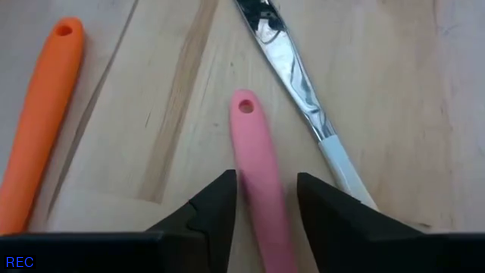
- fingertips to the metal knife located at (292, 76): Right by 1.3 centimeters, up by 4.3 centimeters, forward by 2.6 centimeters
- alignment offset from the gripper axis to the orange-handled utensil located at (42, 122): Left by 9.2 centimeters, up by 2.8 centimeters
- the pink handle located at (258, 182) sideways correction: Left by 0.5 centimeters
